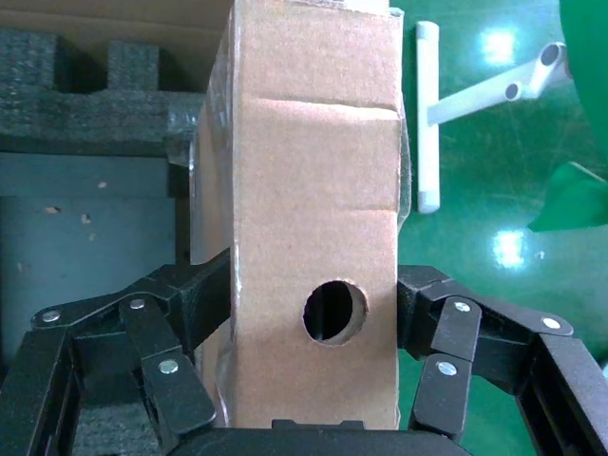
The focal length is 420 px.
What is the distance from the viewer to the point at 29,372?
7.9 cm

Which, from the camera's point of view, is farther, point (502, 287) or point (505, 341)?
point (502, 287)

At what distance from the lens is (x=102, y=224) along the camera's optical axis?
414 mm

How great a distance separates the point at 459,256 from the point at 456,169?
249 millimetres

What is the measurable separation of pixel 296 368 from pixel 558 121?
145.7 cm

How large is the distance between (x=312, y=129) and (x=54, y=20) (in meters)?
0.29

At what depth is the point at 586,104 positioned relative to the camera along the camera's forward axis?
2.216 feet

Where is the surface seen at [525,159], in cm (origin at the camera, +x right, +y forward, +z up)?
(65.2, 127.0, 20.3)

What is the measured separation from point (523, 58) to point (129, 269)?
1.28 meters

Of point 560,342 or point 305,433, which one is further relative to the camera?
point 560,342

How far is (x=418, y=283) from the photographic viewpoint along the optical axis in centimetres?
12.6

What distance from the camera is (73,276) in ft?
1.34

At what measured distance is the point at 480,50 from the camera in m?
1.20

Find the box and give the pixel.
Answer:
(305, 190)

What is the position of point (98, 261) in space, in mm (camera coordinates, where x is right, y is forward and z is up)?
(-214, 415, -35)

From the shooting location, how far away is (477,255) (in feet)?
4.06

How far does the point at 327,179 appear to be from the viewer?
122mm

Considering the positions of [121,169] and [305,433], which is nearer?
[305,433]
